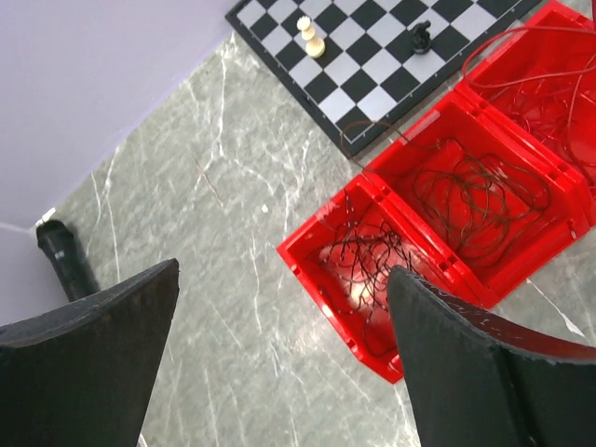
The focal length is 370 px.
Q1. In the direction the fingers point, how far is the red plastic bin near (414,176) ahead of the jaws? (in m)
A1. 0.235 metres.

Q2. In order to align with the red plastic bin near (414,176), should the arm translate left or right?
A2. Right.

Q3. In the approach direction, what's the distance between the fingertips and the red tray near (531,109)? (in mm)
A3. 271 millimetres.

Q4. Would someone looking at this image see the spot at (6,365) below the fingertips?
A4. Yes.

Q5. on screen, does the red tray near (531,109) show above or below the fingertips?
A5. Above.

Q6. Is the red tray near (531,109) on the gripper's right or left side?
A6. Right.

